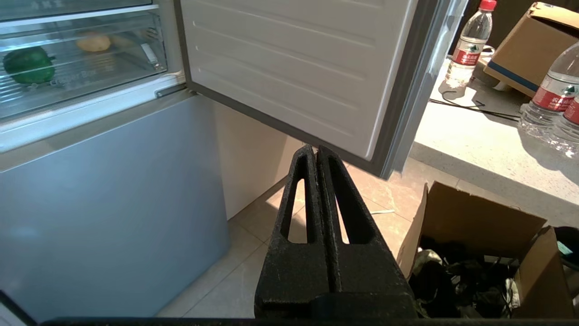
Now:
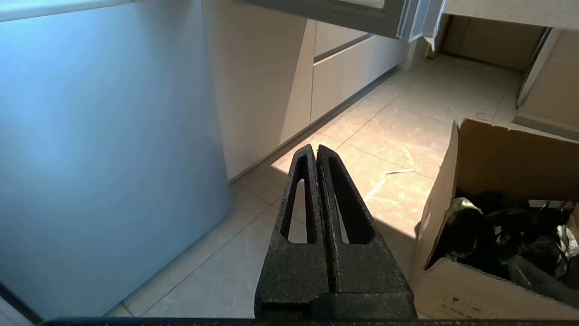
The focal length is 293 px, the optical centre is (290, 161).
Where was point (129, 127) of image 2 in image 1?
[148, 198]
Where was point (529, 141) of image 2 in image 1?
[486, 206]
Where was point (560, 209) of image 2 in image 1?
[507, 266]
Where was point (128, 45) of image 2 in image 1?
[152, 138]
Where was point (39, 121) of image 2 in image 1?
[81, 207]
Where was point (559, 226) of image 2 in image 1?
[507, 279]
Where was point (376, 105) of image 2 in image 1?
hidden
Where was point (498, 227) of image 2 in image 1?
[458, 277]
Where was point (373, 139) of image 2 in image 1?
[359, 177]
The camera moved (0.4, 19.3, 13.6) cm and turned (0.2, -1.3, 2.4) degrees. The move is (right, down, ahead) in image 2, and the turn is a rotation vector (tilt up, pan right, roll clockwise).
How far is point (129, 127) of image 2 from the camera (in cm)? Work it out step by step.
Match in image 1: (148, 198)
Lens distortion: small
Corrected for the turn = (148, 198) rotated by (-0.2, 1.3, -2.4) degrees = (158, 204)
Parallax in y = 204 - 127 = 77 px
Pixels from centre = 204 - 161 = 43 px
Depth = (focal length × move down - pixels from centre × move ahead) / parallax = (293 × 19.3 - 43 × 13.6) / 77 = (5654.9 - 584.8) / 77 = 5070.1 / 77 = 65.8 cm
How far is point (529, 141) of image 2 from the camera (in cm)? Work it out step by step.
Match in image 1: (486, 206)
Lens distortion: small
Corrected for the turn = (486, 206) rotated by (-0.2, 1.3, -2.4) degrees = (498, 199)
Parallax in y = 199 - 141 = 58 px
Pixels from centre = 199 - 161 = 38 px
Depth = (focal length × move down - pixels from centre × move ahead) / parallax = (293 × 19.3 - 38 × 13.6) / 58 = (5654.9 - 516.8) / 58 = 5138.1 / 58 = 88.6 cm
